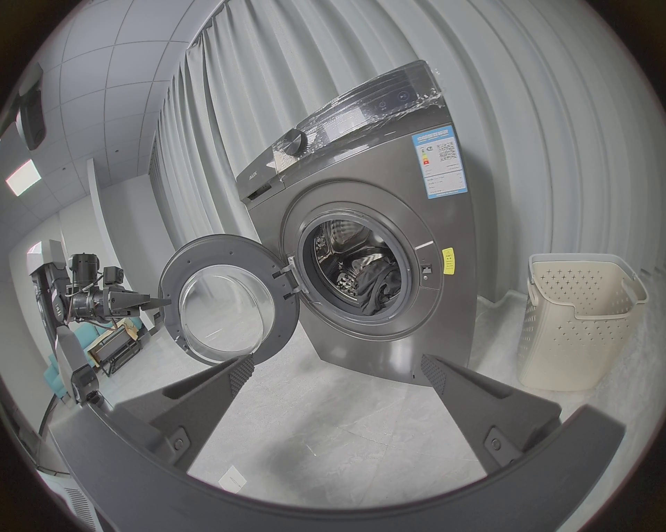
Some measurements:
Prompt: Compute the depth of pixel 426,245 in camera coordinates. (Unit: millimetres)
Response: 320 millimetres.

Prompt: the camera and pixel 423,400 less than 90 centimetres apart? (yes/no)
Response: Yes.

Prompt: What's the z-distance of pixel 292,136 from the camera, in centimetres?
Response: 33.0 centimetres.

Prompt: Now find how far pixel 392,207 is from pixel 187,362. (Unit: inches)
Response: 69.4 inches.

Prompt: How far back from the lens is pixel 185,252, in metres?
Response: 0.414 metres.

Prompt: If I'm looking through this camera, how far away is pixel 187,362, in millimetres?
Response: 1101 millimetres.

